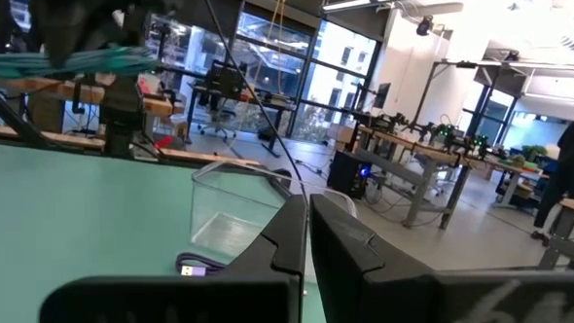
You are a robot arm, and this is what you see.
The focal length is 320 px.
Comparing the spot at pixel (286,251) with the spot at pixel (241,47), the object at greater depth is the spot at pixel (241,47).
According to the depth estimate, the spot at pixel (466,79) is 13 ft from the camera.
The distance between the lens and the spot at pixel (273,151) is 15 ft.
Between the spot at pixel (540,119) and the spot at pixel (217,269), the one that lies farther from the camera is the spot at pixel (540,119).
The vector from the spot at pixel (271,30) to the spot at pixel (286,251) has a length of 16 ft.
